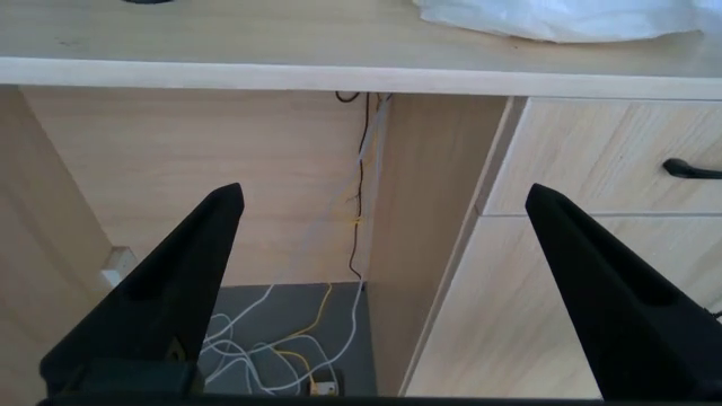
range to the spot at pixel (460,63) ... 27.8cm
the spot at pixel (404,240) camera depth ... 68.8cm
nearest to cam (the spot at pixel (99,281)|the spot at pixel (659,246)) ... the spot at pixel (659,246)
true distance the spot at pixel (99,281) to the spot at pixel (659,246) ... 121.7cm
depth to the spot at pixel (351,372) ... 109.2cm
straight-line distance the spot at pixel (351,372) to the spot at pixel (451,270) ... 77.5cm
